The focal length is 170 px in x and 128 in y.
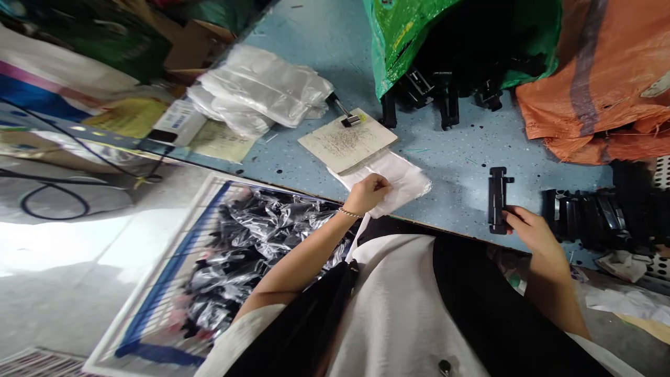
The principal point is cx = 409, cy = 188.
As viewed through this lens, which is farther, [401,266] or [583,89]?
[583,89]

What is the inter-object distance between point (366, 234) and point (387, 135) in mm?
388

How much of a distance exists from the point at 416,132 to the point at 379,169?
0.574 ft

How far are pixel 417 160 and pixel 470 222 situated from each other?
0.814ft

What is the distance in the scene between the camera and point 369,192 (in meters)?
0.333

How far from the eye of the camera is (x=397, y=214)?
403mm

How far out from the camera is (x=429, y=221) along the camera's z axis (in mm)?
404

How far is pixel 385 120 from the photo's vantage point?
408 millimetres

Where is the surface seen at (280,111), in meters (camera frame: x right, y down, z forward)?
(-0.289, -0.230, 0.370)

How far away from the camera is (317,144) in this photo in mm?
405

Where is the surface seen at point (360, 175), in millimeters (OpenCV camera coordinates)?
(-121, -42, 405)

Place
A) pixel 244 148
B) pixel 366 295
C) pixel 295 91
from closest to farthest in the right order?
pixel 366 295, pixel 295 91, pixel 244 148

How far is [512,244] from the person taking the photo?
16.02 inches

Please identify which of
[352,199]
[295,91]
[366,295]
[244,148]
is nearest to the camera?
[366,295]

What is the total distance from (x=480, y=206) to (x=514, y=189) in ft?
0.380

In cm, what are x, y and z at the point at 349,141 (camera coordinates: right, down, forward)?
(-14.8, -15.5, 40.8)

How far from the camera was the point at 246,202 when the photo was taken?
0.703m

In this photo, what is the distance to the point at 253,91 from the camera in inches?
13.68

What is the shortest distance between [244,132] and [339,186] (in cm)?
27.9

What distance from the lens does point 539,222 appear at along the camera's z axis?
305 millimetres

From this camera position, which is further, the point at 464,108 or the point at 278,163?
the point at 464,108

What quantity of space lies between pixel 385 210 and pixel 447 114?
36.4 centimetres

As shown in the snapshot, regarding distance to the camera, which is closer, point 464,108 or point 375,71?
point 375,71
